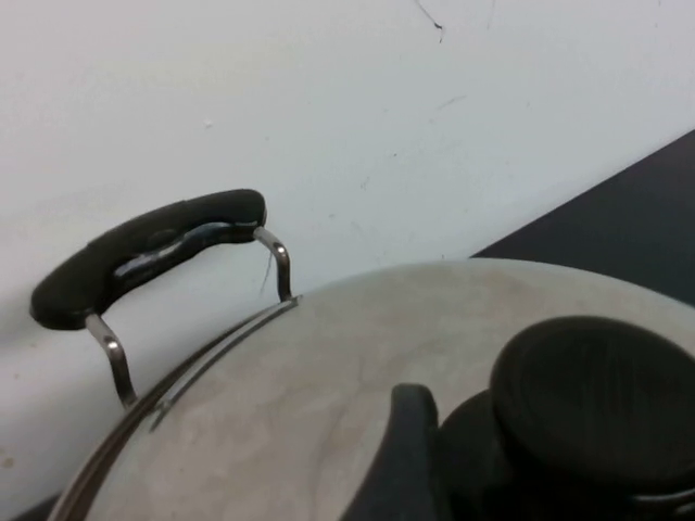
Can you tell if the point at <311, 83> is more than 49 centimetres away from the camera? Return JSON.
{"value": false}
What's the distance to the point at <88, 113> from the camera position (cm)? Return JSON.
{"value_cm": 25.6}
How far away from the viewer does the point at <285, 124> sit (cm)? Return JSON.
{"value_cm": 31.0}
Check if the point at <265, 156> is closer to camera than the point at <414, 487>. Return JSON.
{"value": false}
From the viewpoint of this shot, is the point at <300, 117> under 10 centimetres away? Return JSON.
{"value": false}
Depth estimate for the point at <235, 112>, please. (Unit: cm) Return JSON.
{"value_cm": 29.2}
